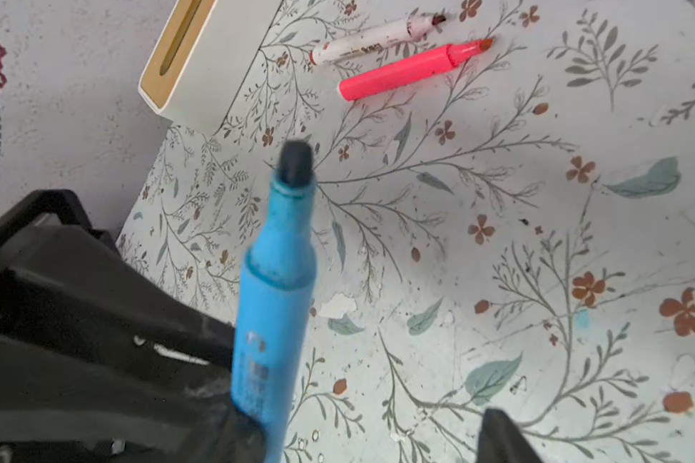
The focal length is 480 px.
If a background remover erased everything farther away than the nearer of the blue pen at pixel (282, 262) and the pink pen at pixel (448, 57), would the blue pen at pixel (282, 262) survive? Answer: Yes
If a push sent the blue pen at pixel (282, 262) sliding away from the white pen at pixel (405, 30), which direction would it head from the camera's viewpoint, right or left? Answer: Left
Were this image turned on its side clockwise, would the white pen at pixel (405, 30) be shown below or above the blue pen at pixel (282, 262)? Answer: Below
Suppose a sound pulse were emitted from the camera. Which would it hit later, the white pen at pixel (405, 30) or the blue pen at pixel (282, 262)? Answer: The white pen
